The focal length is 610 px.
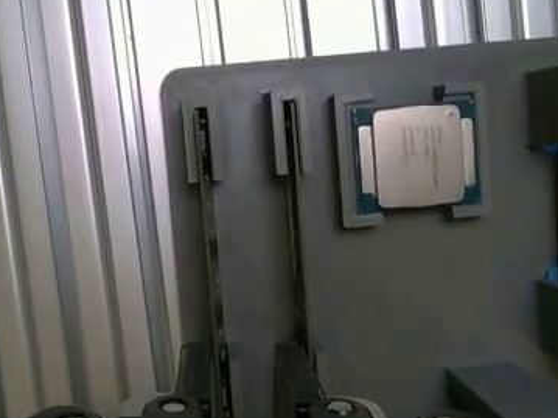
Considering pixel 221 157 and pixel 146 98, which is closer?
pixel 221 157

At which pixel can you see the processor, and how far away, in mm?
(415, 157), 267 mm

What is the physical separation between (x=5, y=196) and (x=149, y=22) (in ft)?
0.340

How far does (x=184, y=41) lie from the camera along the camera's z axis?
0.892 ft

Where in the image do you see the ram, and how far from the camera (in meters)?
[216,274], 0.271 meters

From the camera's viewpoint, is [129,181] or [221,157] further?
[129,181]

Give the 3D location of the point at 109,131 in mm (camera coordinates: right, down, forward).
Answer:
(-77, -35, 271)

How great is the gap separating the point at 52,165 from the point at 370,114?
14.4cm

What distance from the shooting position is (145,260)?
277 mm

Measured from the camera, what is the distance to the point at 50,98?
0.882 ft

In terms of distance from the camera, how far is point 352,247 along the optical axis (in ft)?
0.919

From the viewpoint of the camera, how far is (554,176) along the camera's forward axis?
290mm

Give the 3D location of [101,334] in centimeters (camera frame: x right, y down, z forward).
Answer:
(-8.2, 5.8, 27.6)

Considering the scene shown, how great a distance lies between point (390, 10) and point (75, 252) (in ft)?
0.598

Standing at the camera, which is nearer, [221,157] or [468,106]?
[221,157]

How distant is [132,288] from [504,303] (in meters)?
0.168

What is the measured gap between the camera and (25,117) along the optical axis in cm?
26.6

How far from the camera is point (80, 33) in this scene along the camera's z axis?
26.7cm

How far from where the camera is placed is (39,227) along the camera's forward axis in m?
0.270

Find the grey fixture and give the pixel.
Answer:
(412, 305)
